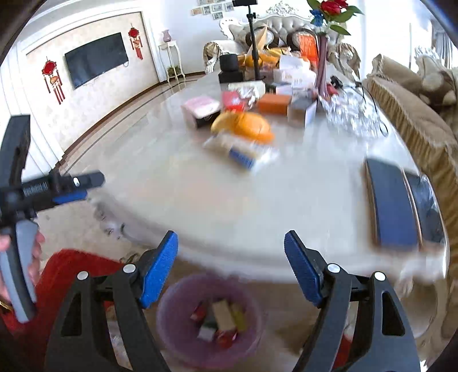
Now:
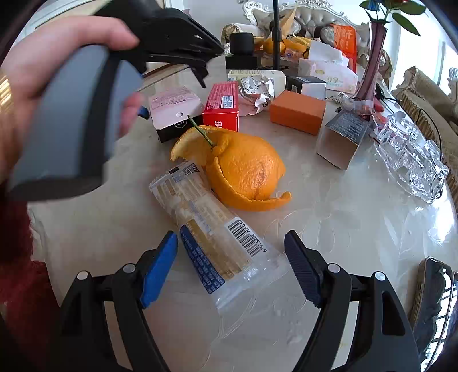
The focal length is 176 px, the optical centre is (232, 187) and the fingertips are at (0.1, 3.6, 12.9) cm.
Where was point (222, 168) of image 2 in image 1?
[243, 125]
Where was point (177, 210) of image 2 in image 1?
[226, 146]
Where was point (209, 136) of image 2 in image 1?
[232, 115]
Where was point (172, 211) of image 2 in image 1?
[222, 148]
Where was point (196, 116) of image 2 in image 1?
[219, 110]
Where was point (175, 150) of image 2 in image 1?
[213, 125]
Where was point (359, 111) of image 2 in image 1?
[311, 96]
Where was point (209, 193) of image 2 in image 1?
[238, 137]
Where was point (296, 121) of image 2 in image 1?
[275, 109]
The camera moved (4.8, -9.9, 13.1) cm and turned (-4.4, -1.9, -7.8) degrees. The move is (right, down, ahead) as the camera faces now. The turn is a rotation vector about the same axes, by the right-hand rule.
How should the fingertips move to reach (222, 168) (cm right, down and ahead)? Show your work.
In image 1: (243, 125)
Lens distortion: too large to triangulate
Estimated depth ≈ 12.1 cm
Right of the camera = (x − centre x) × depth ÷ focal length = (222 − 232) × 12.1 ÷ 176 = -0.7 cm
Down from the camera = (y − centre y) × depth ÷ focal length = (168 − 187) × 12.1 ÷ 176 = -1.3 cm
From the fingertips = (right, down, depth) − fingertips = (-0.7, -1.3, 12.1) − (0.1, 3.6, 12.9) = (-0.8, -4.9, -0.8) cm
Is that point where the fingertips would close? no
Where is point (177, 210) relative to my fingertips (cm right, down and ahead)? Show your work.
In image 1: (226, 146)
Lens distortion: small
With the camera's turn undone = (226, 146) rotated by (4.4, 1.9, 7.8) degrees = (238, 131)
Parallax in y = 131 − 210 = -79 px
Pixels from centre = 131 − 187 = -56 px
Depth = (focal length × move down − pixels from centre × move ahead) ÷ parallax = (176 × (-9.9) − (-56) × 13.1) ÷ (-79) = (-1742.4 − (-733.6)) ÷ (-79) = -1008.8 ÷ (-79) = 12.8 cm
Right of the camera = (x − centre x) × depth ÷ focal length = (177 − 232) × 12.8 ÷ 176 = -4.0 cm
Down from the camera = (y − centre y) × depth ÷ focal length = (210 − 187) × 12.8 ÷ 176 = 1.7 cm
From the fingertips = (right, down, depth) − fingertips = (-4.0, 1.7, 12.8) − (0.1, 3.6, 12.9) = (-4.1, -1.9, -0.1) cm
Is that point where the fingertips would close? no
